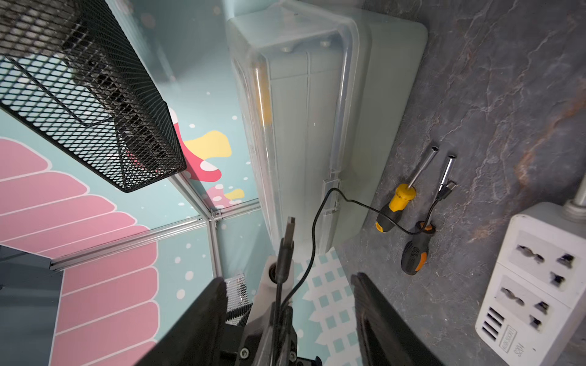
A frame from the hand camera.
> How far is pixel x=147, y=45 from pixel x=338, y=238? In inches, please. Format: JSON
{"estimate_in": 18.9}
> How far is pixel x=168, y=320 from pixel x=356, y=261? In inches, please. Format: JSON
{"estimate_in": 25.0}
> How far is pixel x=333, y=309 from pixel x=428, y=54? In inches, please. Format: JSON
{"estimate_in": 28.6}
